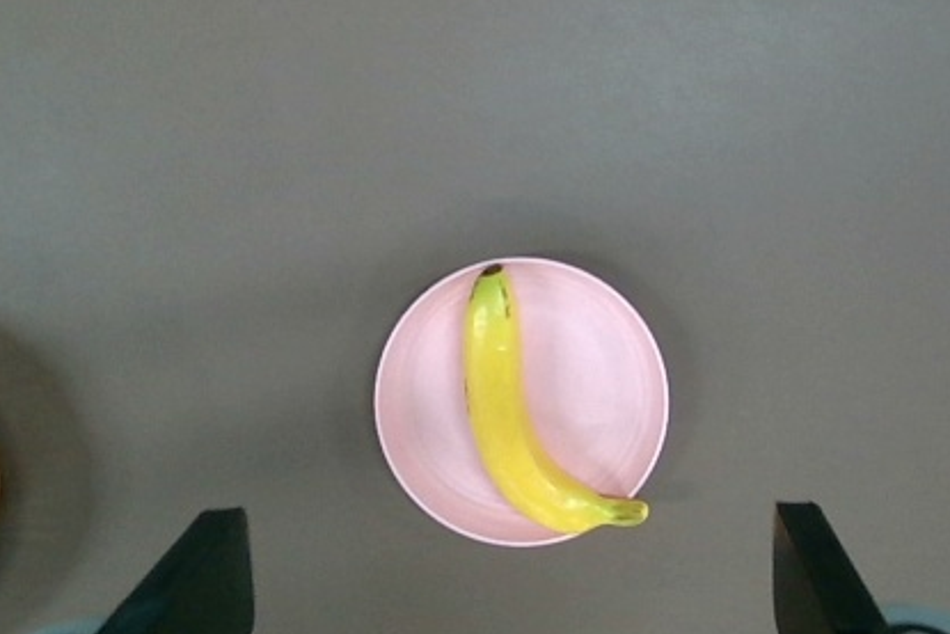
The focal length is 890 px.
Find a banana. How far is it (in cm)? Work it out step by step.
Location: (527, 474)
Edge pixels: (467, 322), (591, 528)
Span in pixels = sqrt((591 - 467)^2 + (528 - 322)^2) = 240 px
Real span ≈ 16.0 cm
Depth = focal length * real span / span in pixels = 890 * 16.0 / 240 = 59.3 cm
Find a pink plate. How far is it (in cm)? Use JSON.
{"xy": [594, 360], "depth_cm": 61.1}
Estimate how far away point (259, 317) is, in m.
0.61
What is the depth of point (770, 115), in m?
0.61
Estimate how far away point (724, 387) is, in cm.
61.9
